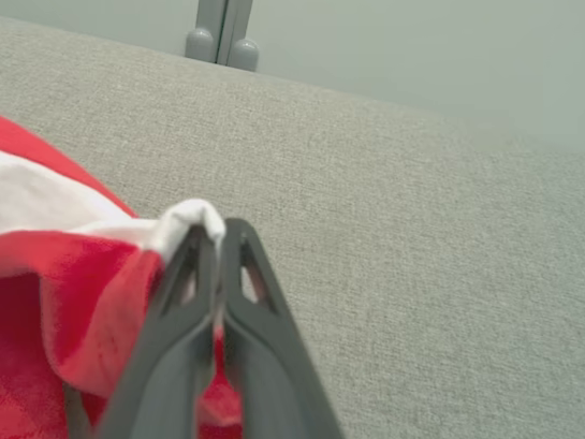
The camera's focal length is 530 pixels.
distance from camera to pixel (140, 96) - 13 in
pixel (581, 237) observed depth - 14 in
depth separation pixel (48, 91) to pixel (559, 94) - 17 in
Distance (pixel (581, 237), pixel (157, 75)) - 12 in
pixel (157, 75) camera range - 15 in
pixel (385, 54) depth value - 29 in
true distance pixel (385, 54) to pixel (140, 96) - 18 in
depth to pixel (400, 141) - 15 in
